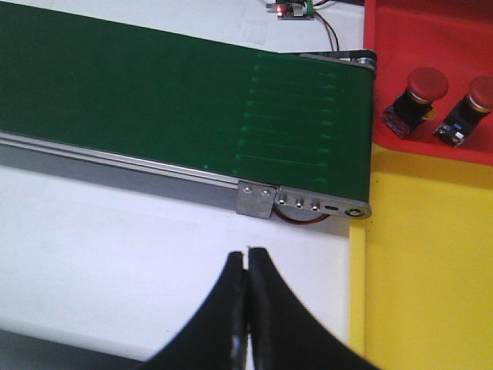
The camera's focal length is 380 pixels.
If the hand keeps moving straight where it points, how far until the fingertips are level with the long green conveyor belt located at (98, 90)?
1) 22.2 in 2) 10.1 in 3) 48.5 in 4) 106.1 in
2
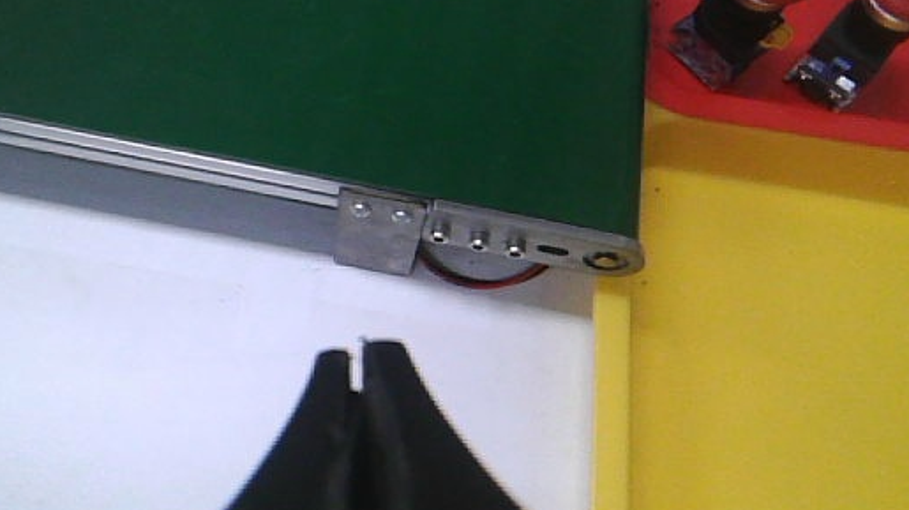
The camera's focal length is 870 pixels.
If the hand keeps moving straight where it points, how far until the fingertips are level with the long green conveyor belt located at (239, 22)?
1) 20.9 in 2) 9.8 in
2
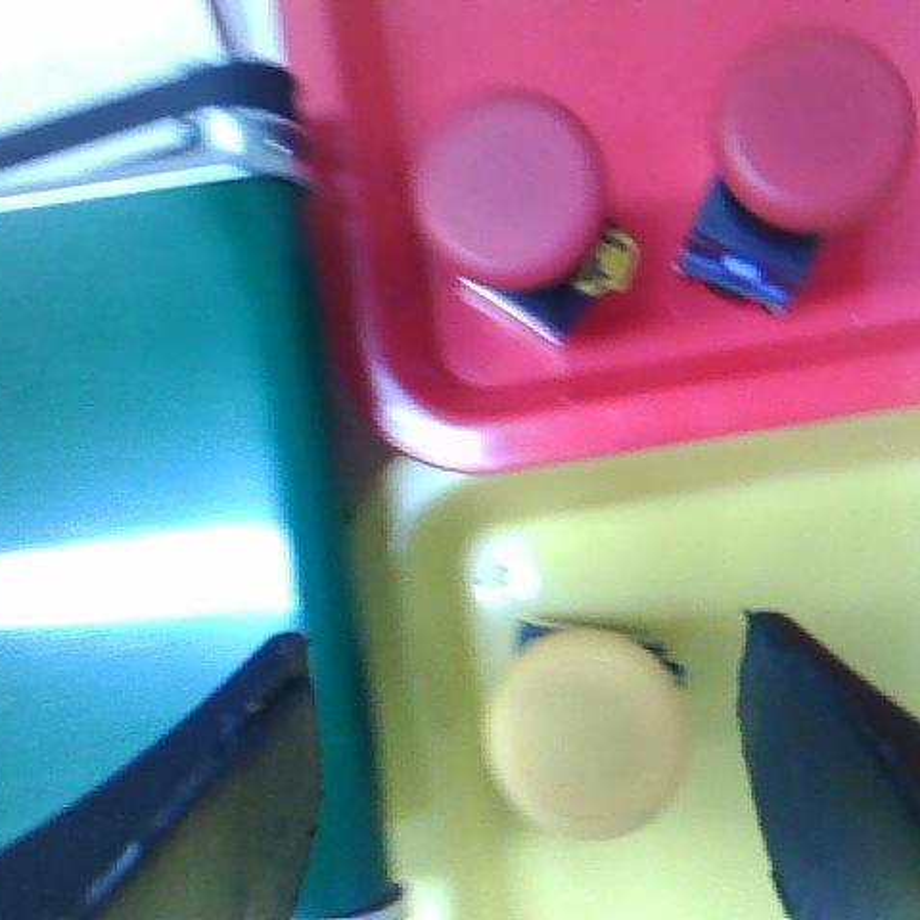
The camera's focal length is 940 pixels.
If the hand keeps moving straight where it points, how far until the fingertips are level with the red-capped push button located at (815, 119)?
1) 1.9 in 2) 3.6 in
2
